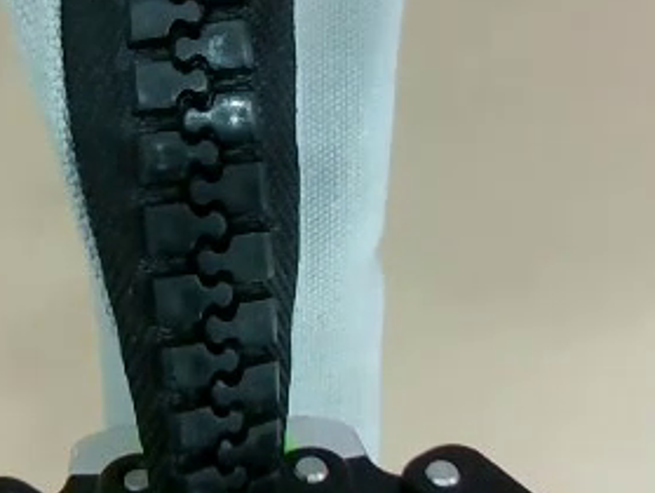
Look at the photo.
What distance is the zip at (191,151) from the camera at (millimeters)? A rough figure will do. Close to 90 millimeters.
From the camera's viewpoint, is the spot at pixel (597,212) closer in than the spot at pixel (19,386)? No.
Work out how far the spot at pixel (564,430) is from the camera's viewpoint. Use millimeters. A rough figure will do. That's 516 millimeters.
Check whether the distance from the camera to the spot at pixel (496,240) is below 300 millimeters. No.
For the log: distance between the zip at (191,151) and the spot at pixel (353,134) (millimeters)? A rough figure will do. Roughly 35 millimeters in a straight line.
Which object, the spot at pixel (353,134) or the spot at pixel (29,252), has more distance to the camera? The spot at pixel (29,252), it's more distant.
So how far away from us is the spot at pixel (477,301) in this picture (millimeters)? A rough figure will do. Looks like 471 millimeters.
